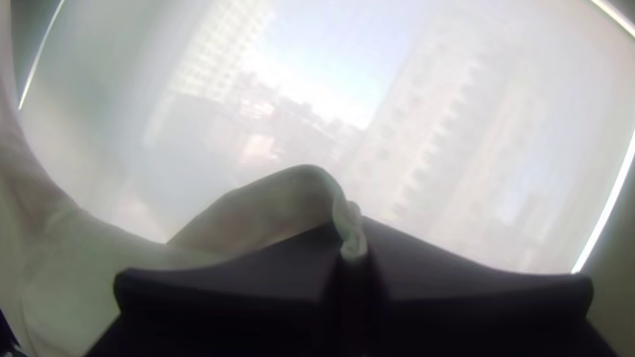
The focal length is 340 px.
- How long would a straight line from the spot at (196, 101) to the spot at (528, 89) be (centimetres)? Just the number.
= 82.4
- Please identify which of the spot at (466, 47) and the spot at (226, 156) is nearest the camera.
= spot at (466, 47)
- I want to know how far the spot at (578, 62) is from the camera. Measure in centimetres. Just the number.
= 62.9
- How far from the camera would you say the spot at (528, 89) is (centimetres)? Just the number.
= 66.4
